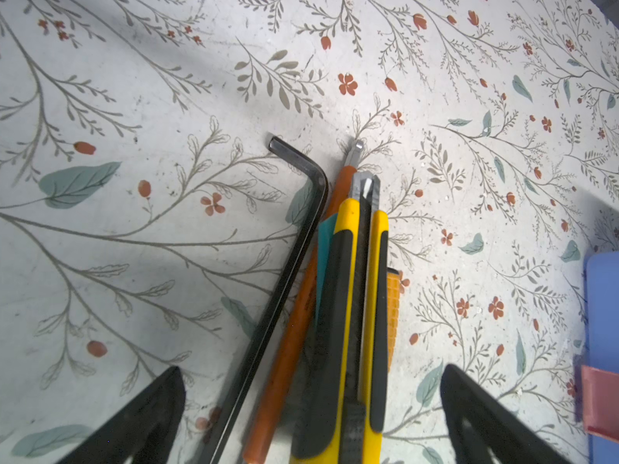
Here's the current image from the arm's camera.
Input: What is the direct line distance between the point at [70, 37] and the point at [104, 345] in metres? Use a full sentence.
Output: The distance separating the point at [70, 37] and the point at [104, 345] is roughly 0.142 metres.
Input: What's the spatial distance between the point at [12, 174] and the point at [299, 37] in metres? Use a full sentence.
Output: The point at [299, 37] lies at a distance from the point at [12, 174] of about 0.173 metres.
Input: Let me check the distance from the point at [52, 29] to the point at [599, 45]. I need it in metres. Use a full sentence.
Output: As the crow flies, the point at [52, 29] to the point at [599, 45] is 0.568 metres.
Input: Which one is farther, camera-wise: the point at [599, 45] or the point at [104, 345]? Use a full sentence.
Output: Of the point at [599, 45] and the point at [104, 345], the more remote from the camera is the point at [599, 45].
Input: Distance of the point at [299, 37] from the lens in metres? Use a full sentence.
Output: Seen from the camera, the point at [299, 37] lies at a depth of 0.180 metres.
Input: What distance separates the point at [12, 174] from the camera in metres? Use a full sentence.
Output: Measured from the camera, the point at [12, 174] is 0.116 metres away.
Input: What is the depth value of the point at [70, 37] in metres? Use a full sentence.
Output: From where the picture was taken, the point at [70, 37] is about 0.132 metres away.
